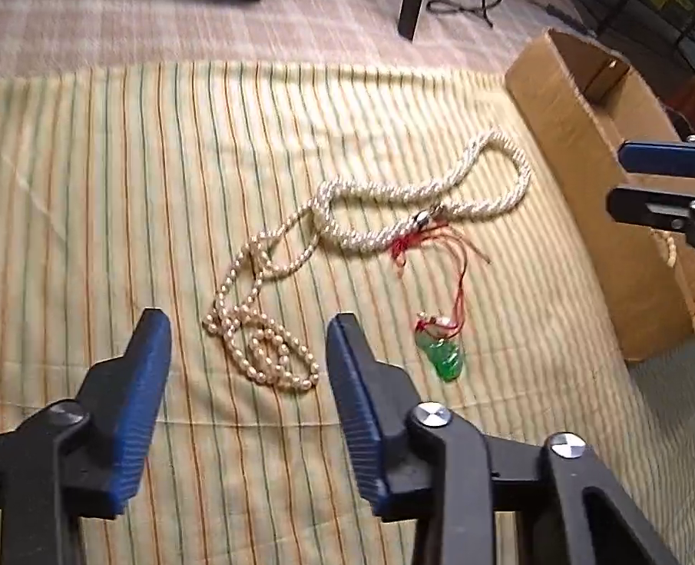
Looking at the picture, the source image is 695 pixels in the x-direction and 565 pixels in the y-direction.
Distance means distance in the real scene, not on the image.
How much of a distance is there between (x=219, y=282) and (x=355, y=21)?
0.247 metres

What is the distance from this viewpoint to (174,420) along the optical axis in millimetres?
171

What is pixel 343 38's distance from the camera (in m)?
0.309

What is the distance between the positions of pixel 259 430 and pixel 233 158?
133 millimetres

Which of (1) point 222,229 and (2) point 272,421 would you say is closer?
(2) point 272,421

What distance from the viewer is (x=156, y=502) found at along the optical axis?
0.156 meters

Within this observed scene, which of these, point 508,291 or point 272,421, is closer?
point 272,421

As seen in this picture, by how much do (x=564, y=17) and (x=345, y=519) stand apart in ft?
2.123

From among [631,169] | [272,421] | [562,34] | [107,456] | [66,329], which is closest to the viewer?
[107,456]

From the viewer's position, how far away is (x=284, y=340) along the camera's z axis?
204 millimetres

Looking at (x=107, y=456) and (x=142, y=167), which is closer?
(x=107, y=456)

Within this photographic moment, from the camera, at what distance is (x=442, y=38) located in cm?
37.3

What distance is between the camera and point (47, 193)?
178mm

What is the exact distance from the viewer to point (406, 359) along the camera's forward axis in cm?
22.6

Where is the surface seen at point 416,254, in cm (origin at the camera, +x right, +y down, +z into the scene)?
(3.7, -1.4, 25.3)

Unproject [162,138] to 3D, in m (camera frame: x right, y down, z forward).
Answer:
(-0.091, -0.071, 0.214)

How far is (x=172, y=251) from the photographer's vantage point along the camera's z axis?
0.643 ft

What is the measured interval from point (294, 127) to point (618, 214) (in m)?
0.180

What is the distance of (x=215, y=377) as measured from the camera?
7.27 inches

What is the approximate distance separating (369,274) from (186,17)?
0.660 feet

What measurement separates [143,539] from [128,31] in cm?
27.2

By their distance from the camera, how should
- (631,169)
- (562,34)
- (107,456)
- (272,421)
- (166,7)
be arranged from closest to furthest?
(107,456), (272,421), (631,169), (166,7), (562,34)

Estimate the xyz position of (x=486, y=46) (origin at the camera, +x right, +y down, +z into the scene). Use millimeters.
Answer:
(142, -213, 398)
